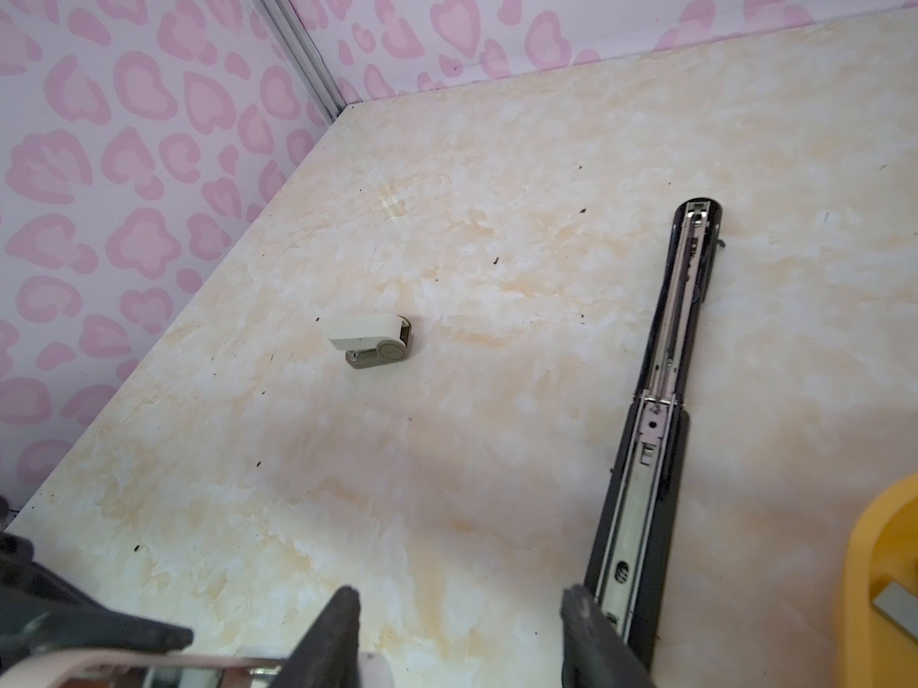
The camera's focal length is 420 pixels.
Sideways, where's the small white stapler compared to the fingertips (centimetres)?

My estimate is 6.4 centimeters left.

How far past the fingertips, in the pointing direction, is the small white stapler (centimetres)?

Approximately 24.5 centimeters.

